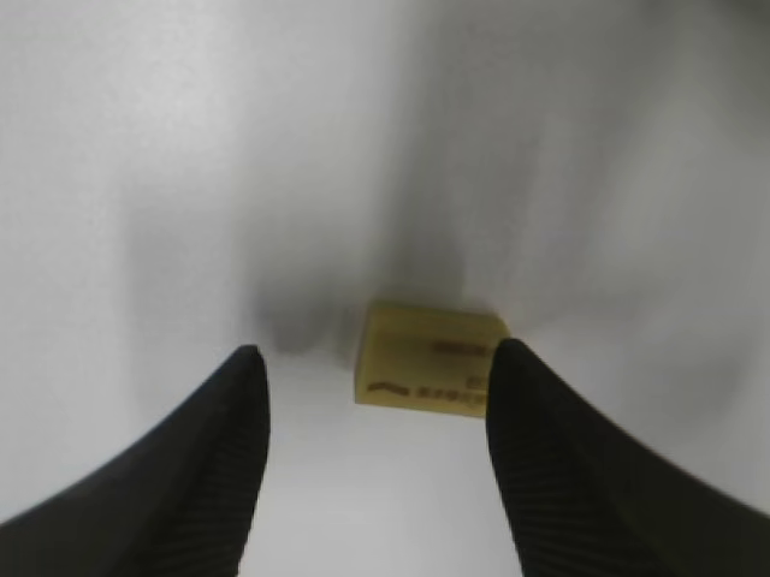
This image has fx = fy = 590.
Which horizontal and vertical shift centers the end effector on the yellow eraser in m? 0.009 to the right, 0.004 up
